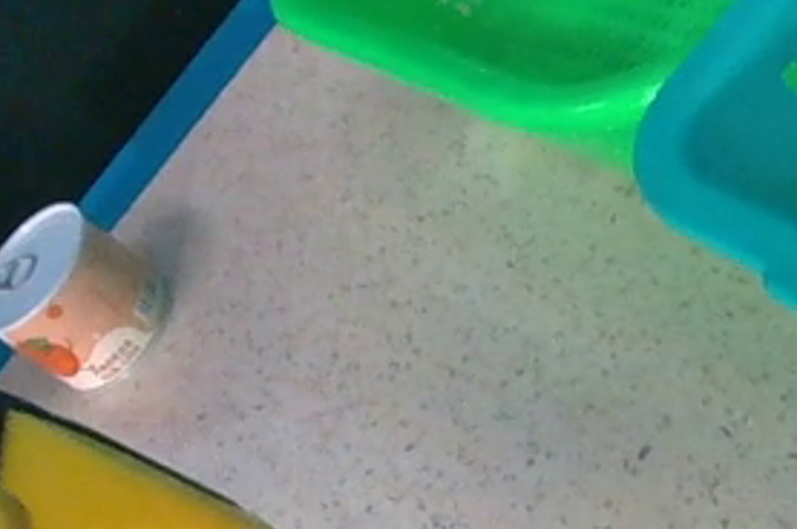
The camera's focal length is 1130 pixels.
Input: Where, left or right, would the paper cup @ (67,294) be in a top-bottom flipped copy of the picture?
Output: left
Input: If a hand at the photo's centre reaches for the paper cup @ (67,294), does it go right or left?
Output: left
